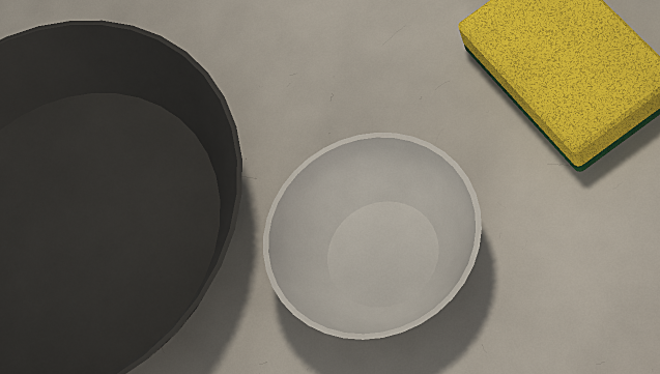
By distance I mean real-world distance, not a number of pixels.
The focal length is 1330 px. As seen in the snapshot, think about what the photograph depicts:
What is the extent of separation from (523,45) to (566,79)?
0.107 ft

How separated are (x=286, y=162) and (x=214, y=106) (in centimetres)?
5.3

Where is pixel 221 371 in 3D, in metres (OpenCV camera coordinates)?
(-0.059, 0.100, 0.719)

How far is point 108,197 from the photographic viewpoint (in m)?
0.78

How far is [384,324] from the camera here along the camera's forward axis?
27.11 inches

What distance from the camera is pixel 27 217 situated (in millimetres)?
789

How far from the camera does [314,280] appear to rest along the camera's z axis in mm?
716

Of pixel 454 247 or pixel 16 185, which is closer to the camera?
pixel 454 247

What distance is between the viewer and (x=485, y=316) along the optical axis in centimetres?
69.3

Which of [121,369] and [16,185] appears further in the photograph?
[16,185]

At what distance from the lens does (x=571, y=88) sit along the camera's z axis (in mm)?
706

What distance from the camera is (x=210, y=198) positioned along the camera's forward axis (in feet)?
2.50

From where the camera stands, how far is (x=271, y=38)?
802 millimetres

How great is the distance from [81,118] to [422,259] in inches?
9.37

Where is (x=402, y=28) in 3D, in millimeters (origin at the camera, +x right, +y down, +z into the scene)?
(43, -94, 781)

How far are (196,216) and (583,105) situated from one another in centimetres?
22.7
